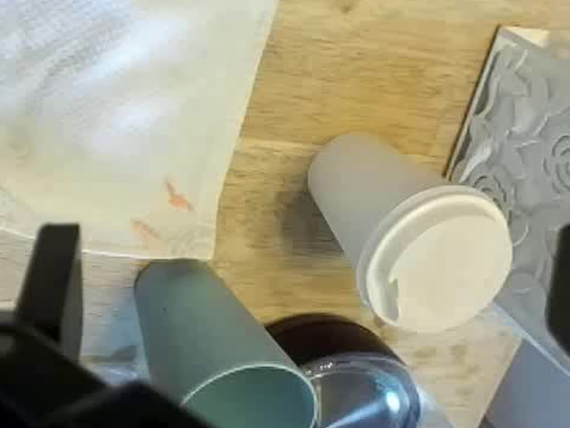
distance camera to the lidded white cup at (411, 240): 478 millimeters
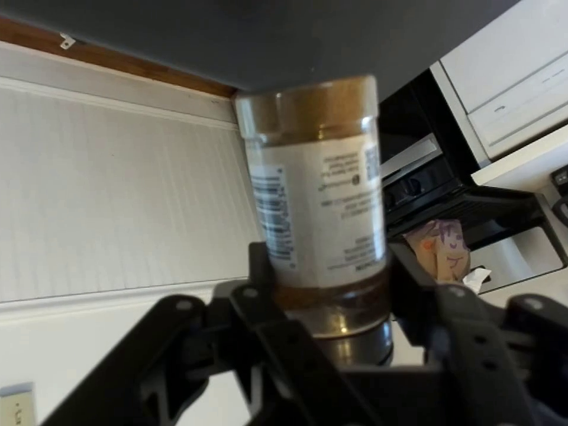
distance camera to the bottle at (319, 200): 132 millimeters
